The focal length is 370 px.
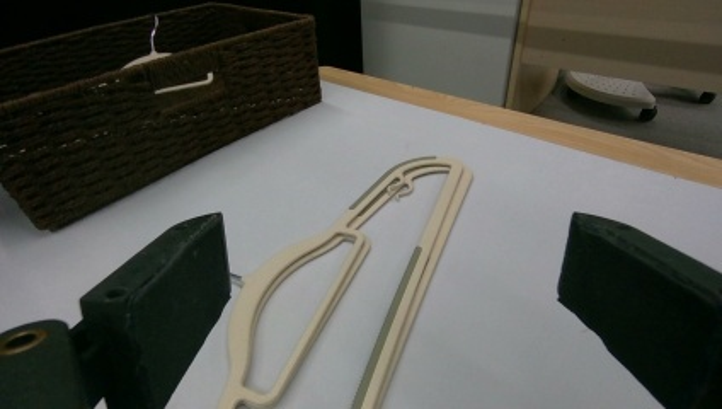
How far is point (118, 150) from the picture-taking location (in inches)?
14.96

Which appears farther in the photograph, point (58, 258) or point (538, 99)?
point (538, 99)

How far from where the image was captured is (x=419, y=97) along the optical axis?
578 millimetres

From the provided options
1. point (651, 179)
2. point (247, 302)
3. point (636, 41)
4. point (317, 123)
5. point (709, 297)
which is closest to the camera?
point (709, 297)

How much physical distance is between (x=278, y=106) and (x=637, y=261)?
482mm

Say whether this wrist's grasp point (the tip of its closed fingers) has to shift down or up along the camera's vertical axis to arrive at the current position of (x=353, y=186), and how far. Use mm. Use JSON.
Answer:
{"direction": "up", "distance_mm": 25}

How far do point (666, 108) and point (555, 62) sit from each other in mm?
737

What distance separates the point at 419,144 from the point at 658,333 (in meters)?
0.382

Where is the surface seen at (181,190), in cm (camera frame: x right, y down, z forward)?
(-19.6, -1.5, 40.6)

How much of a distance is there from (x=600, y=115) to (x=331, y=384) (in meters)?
1.878

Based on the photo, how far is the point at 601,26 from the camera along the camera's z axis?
1.194m

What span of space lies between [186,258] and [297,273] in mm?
230

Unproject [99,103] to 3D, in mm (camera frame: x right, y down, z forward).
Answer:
(-250, -97, 352)

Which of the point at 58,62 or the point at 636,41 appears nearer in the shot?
the point at 58,62

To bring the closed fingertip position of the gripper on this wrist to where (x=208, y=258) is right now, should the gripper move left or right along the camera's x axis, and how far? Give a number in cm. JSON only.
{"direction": "left", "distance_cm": 4.2}

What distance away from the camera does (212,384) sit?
0.233m

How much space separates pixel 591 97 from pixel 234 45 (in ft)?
5.640

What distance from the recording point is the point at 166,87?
1.280 ft

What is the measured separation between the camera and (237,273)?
0.304m

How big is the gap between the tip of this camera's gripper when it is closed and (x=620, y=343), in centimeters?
6.2

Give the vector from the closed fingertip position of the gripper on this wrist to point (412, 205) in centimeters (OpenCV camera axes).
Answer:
(4.1, -0.5, 24.1)

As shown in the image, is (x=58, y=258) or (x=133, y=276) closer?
(x=133, y=276)

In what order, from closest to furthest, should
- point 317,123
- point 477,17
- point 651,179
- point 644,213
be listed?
point 644,213
point 651,179
point 317,123
point 477,17

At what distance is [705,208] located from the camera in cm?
31.4

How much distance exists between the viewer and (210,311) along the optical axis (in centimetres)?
8.2

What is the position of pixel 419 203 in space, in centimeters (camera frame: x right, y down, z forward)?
(5.7, 0.0, 35.5)

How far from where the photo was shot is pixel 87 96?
1.126ft
